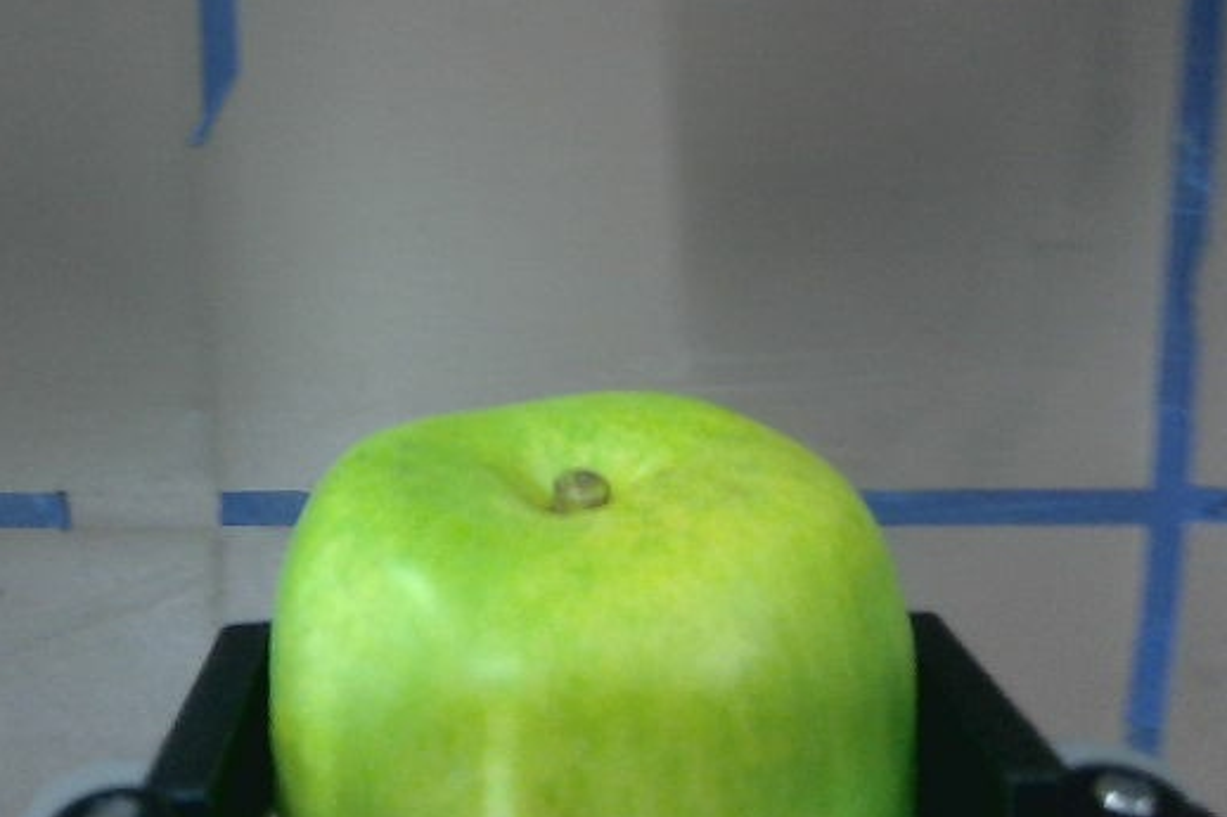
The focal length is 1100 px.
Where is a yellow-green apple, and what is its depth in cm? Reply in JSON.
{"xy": [595, 616], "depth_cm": 13.0}
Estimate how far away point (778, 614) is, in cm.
13.1
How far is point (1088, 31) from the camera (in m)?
0.267
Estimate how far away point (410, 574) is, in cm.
13.6
